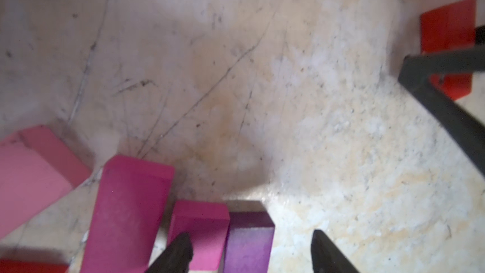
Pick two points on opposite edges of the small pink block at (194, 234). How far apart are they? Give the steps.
True size ≈ 3.0 cm
Opposite edges: (169, 229), (225, 240)
Apparent size = √((225 - 169)² + (240 - 229)²) = 57 px
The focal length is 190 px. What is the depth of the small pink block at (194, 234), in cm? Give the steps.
Distance = focal length × true size / apparent size = 190 × 3.0 / 57 = 10.0 cm
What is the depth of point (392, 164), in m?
0.148
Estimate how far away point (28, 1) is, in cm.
7.4
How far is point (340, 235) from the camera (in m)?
0.149
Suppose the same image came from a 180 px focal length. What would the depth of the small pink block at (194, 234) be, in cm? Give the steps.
Distance = focal length × true size / apparent size = 180 × 3.0 / 57 = 9.5 cm
